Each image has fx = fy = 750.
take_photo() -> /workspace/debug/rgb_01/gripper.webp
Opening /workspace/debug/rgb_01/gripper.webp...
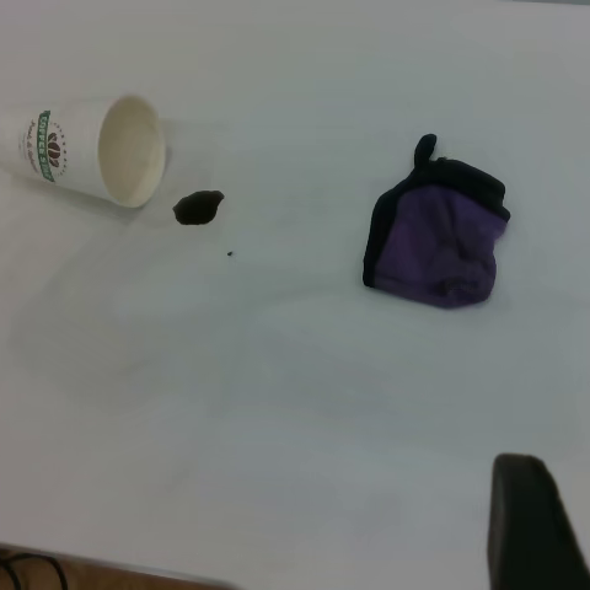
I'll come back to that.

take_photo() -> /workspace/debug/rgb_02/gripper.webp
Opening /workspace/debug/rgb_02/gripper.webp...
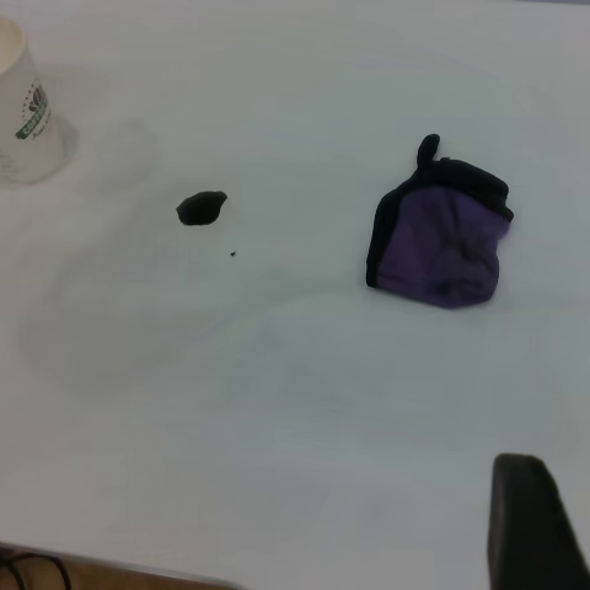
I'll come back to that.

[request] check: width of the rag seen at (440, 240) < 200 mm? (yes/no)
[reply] Yes.
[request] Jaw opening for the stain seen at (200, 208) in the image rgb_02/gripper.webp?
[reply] About 37 mm.
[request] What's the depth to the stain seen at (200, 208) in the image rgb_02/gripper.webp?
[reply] About 617 mm.
